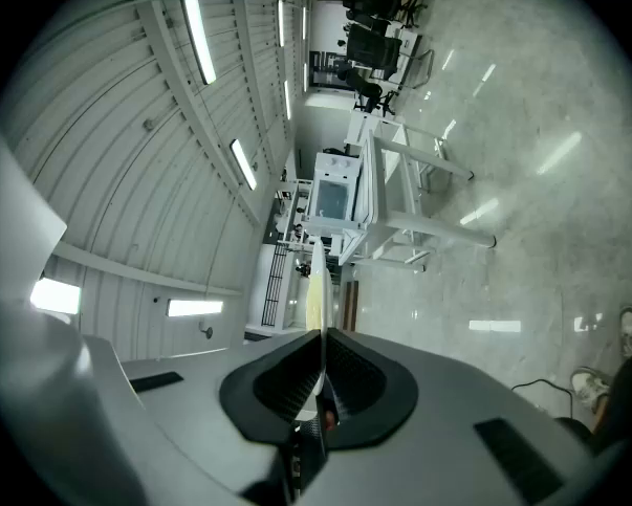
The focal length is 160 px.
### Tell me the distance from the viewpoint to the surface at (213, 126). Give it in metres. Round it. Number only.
1.81

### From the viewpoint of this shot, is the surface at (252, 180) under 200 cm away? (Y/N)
N

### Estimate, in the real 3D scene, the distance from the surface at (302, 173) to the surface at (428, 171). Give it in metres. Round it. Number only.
3.86

